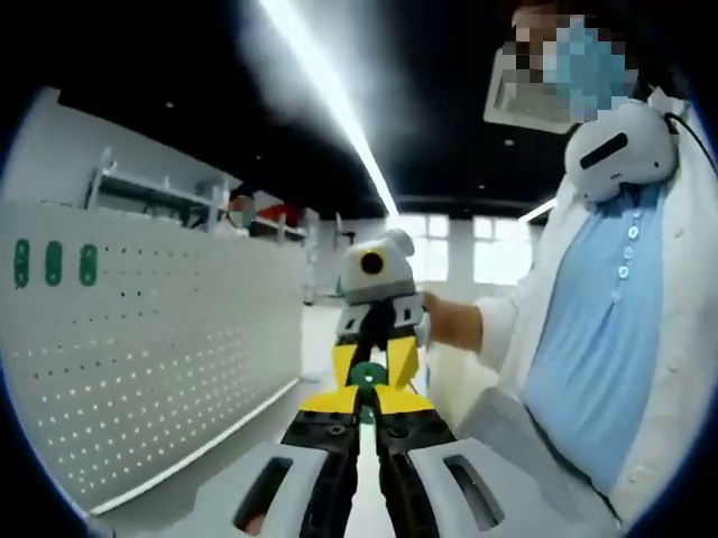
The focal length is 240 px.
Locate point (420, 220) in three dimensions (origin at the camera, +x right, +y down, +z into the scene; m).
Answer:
(1.317, -1.234, 5.288)

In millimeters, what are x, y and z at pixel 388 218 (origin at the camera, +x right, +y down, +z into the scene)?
(618, -1336, 5577)

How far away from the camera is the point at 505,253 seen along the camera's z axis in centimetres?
464.2

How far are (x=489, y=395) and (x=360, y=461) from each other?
0.768 ft

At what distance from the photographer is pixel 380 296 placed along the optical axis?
9.82 inches

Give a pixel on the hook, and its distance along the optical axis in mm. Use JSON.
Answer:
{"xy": [365, 376], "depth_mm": 139}

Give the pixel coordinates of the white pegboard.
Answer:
(146, 348)

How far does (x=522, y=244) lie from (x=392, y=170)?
3425mm

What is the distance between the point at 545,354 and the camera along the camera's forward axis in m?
0.174

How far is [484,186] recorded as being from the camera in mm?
3752

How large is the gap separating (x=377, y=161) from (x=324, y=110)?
138.4cm

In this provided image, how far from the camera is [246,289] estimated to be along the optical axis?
41.6 cm

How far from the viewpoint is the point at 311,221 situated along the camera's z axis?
5.506m

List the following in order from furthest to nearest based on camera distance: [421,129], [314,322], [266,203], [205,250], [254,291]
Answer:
[266,203]
[421,129]
[314,322]
[254,291]
[205,250]

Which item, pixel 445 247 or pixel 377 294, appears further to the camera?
pixel 445 247

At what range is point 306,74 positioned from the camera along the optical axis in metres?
1.491

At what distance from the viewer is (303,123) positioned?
7.448 feet

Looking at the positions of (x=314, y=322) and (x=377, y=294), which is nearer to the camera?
(x=377, y=294)

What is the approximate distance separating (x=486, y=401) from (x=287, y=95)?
2.566 m
